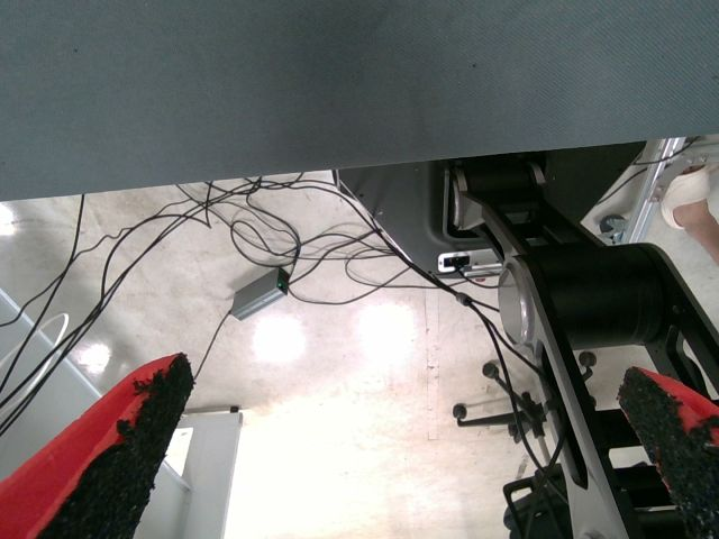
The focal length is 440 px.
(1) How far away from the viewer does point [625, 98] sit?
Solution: 189 mm
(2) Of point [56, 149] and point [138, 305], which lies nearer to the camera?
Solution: point [56, 149]
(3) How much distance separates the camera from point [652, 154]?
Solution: 1157 mm
